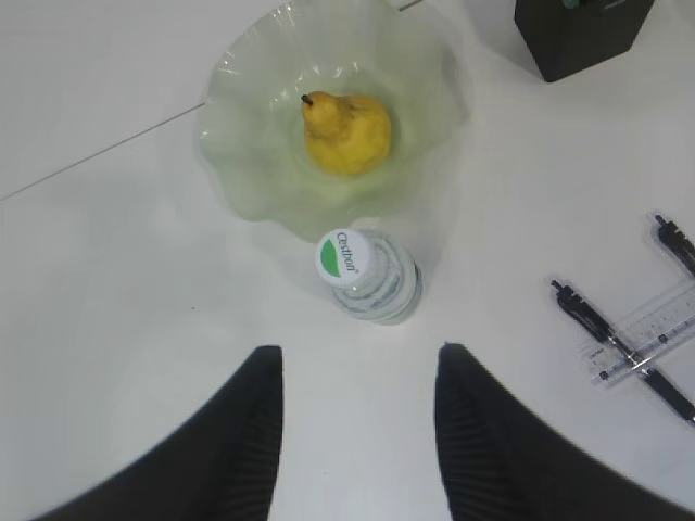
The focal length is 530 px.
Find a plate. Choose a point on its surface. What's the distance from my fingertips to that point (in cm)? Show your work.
Where the fingertips would meet: pixel (358, 383), depth ≈ 12.0 cm
Plate: pixel (244, 164), depth ≈ 47.1 cm
Ahead = object depth - fingertip depth = 47.1 - 12.0 = 35.1 cm
Right of the fingertips ≈ -9.3 cm
Down from the fingertips ≈ -10.1 cm
Total distance = √(ahead² + right² + down²) = √(35.1² + (-9.3)² + (-10.1)²) = 37.7 cm
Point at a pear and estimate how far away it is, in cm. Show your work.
Pixel: (346, 130)
Opposite edges: (305, 133), (391, 133)
Size in pixels = 391 - 305 = 86 px
Real size ≈ 7.0 cm
Distance = focal length × real size / size in pixels = 530 × 7.0 / 86 = 43.1 cm
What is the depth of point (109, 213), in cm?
52.8
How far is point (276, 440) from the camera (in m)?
0.110
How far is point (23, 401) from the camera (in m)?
0.506
